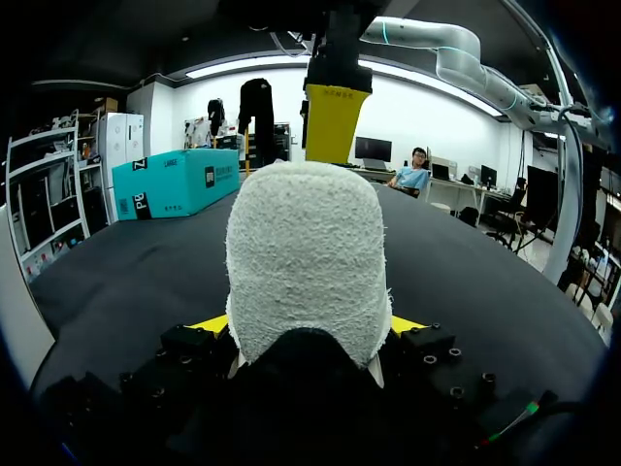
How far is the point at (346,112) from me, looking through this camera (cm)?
around 7.7 centimetres
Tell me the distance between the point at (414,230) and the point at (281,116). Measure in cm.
around 316.9 centimetres
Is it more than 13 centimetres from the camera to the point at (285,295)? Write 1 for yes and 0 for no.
0
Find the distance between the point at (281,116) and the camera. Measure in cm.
around 281.6 centimetres
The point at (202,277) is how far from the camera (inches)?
around 7.9 inches
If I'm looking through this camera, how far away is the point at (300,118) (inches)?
around 111.4 inches
